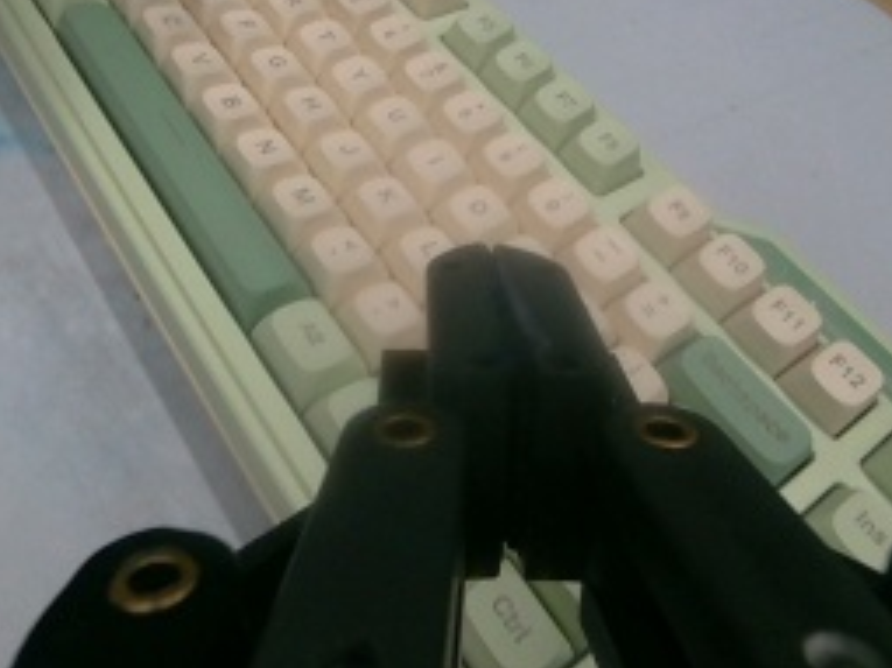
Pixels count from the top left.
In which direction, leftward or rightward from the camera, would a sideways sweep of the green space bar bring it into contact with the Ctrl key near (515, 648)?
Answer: Rightward
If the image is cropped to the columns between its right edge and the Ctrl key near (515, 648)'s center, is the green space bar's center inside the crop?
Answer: No
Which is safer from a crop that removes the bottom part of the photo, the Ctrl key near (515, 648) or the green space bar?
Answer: The green space bar
